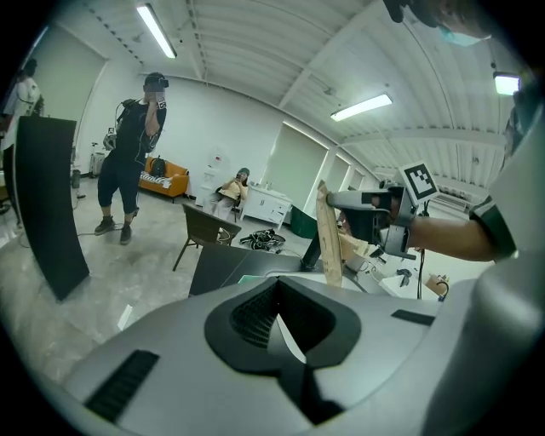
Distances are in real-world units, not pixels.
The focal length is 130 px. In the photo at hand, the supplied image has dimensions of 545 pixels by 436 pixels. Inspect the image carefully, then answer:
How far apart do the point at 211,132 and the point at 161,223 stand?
2.16 meters

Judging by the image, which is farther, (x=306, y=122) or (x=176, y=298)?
(x=306, y=122)

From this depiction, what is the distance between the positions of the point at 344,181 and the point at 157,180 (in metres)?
4.91

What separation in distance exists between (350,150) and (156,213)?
15.460ft

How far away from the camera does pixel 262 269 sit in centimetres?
39.6

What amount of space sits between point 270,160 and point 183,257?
2758 millimetres

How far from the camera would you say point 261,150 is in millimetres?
2864

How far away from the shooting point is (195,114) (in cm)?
212.8

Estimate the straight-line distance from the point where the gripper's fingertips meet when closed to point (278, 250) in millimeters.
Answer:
2044

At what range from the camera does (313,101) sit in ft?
6.73

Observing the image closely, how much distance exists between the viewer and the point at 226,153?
8.673 ft

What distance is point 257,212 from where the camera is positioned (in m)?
2.81

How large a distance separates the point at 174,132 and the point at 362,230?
354.2 centimetres

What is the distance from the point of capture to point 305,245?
2784 mm

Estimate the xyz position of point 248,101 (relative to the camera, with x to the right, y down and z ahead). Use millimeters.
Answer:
(-591, -2609, 2358)

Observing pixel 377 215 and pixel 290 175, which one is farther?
pixel 290 175

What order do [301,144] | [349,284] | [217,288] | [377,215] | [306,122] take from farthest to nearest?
[301,144], [306,122], [349,284], [217,288], [377,215]

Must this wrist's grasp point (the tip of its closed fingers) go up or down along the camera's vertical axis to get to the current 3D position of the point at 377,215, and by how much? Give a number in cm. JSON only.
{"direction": "up", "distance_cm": 5.3}

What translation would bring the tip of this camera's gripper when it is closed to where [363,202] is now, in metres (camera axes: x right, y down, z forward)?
(0.136, -0.074, 0.073)

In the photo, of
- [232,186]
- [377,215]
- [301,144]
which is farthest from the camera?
[301,144]

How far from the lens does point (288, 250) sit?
2.24 metres

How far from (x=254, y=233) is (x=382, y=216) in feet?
6.36

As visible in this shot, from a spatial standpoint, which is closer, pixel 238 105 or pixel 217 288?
pixel 217 288

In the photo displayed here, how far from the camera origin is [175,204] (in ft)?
6.99

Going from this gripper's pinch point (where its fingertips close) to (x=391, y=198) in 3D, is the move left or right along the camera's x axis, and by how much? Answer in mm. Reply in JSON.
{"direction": "right", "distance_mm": 181}

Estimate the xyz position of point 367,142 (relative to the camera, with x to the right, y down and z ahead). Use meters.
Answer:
(2.144, -1.665, 2.334)

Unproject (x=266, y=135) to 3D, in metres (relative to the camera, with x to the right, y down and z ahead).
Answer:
(-0.166, -1.888, 2.773)
